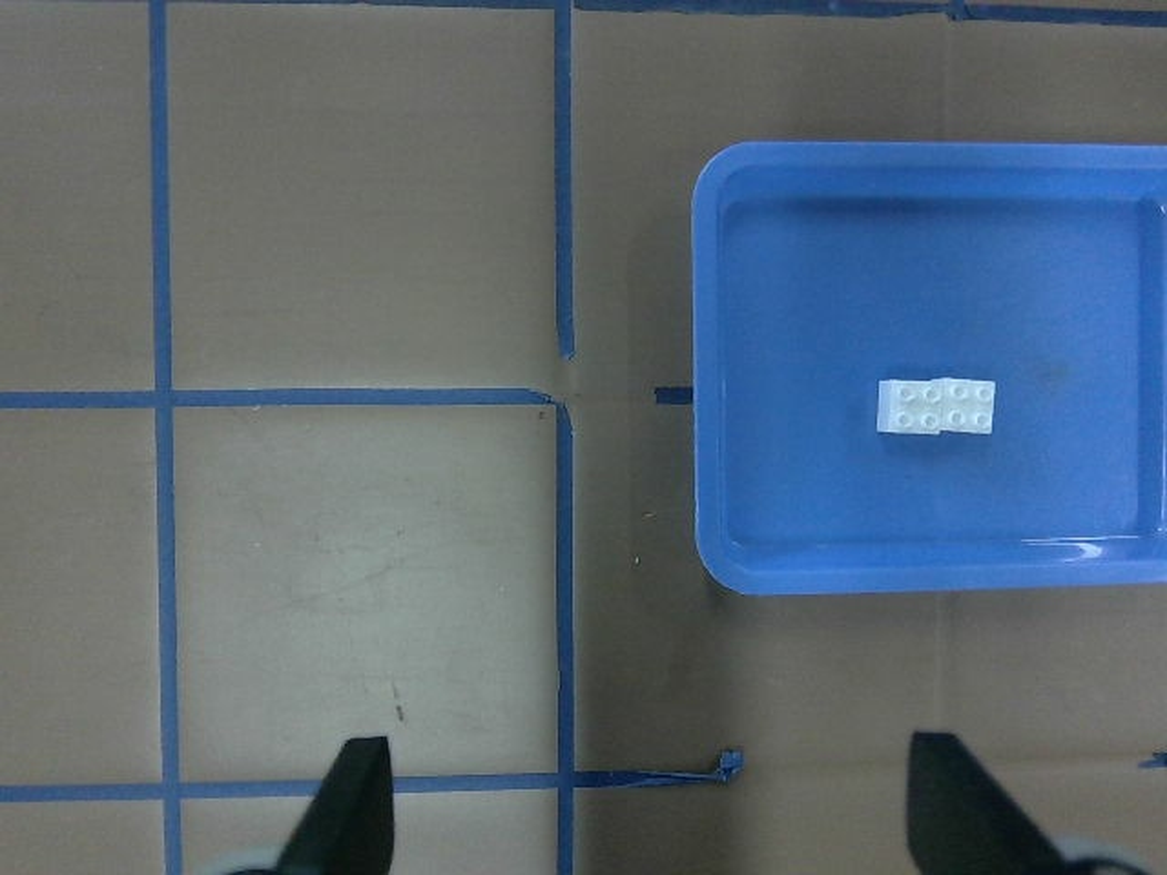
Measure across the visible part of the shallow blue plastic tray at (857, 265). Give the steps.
Physical size ≈ 26.4 cm
Edge pixels: (929, 144), (929, 587)
Size in the image = 587 - 144 = 443 px
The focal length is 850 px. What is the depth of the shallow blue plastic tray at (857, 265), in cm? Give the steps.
Distance from the camera = focal length * physical size / size in the image = 850 * 26.4 / 443 = 50.7 cm
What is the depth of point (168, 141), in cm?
50.4
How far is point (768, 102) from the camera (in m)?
0.524
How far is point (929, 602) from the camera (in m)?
0.539
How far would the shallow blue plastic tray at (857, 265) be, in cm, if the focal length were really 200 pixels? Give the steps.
Distance from the camera = focal length * physical size / size in the image = 200 * 26.4 / 443 = 11.9 cm
